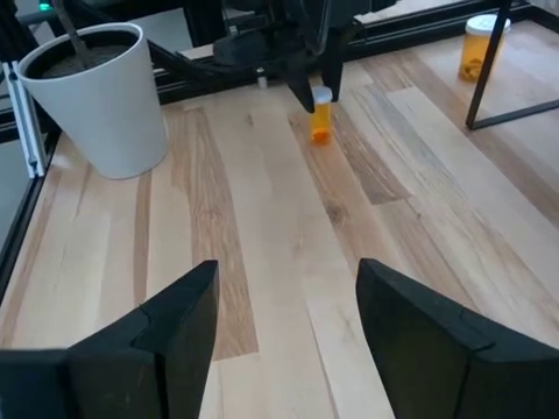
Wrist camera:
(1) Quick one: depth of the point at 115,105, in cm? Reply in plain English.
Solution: The distance between the lens and the point at 115,105 is 37.5 centimeters.
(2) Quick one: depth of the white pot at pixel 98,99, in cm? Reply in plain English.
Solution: The distance between the lens and the white pot at pixel 98,99 is 36.1 centimeters.
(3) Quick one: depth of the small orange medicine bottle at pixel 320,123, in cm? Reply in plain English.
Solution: The distance between the lens and the small orange medicine bottle at pixel 320,123 is 43.3 centimeters.
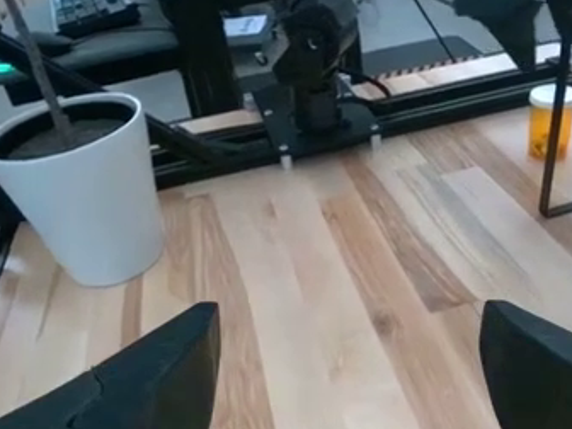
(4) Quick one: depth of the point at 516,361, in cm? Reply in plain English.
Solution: The distance between the lens and the point at 516,361 is 8.8 centimeters.
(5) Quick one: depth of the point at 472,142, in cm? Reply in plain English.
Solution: The distance between the lens and the point at 472,142 is 62.4 centimeters.
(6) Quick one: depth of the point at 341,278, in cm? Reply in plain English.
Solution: The distance between the lens and the point at 341,278 is 46.5 centimeters.
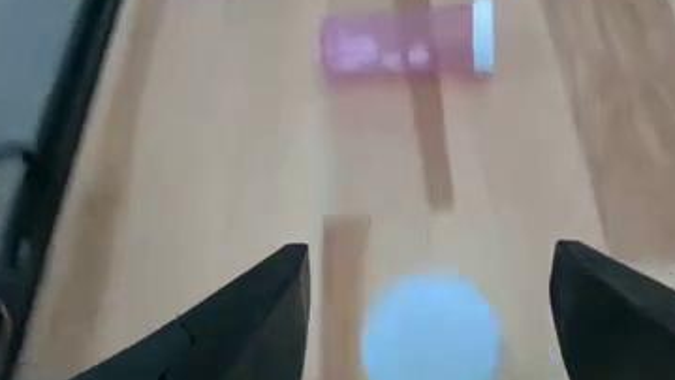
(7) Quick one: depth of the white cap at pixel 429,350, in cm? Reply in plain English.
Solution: The distance between the lens and the white cap at pixel 429,350 is 11.3 centimeters.
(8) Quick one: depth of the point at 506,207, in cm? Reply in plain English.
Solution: The distance between the lens and the point at 506,207 is 19.3 centimeters.
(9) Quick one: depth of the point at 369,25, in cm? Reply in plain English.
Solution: The distance between the lens and the point at 369,25 is 22.6 centimeters.
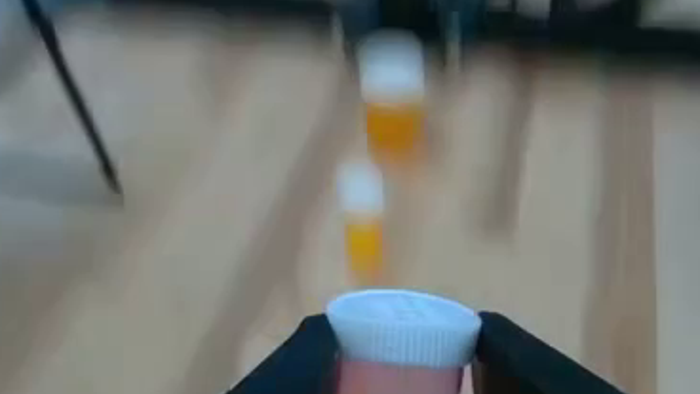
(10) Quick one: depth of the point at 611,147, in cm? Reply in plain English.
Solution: The distance between the lens and the point at 611,147 is 47.3 centimeters.
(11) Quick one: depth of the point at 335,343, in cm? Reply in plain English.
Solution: The distance between the lens and the point at 335,343 is 9.4 centimeters.
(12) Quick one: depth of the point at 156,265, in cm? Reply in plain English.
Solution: The distance between the lens and the point at 156,265 is 41.0 centimeters.
